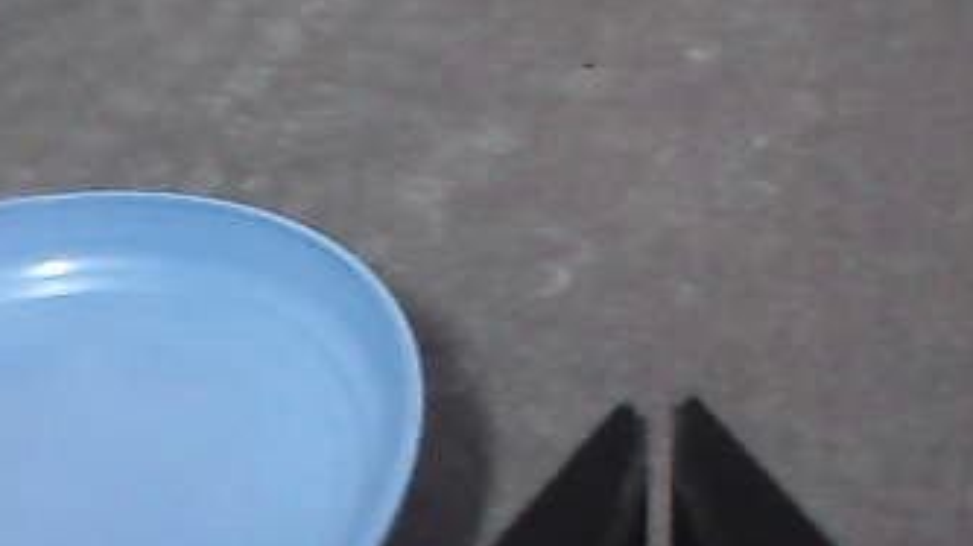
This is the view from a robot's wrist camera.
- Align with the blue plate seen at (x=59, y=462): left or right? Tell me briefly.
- Looks like left.
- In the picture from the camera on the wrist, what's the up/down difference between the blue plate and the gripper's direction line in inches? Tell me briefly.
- I'd say 4.1 in down.
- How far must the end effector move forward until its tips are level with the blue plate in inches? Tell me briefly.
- The blue plate is 5.8 in ahead.
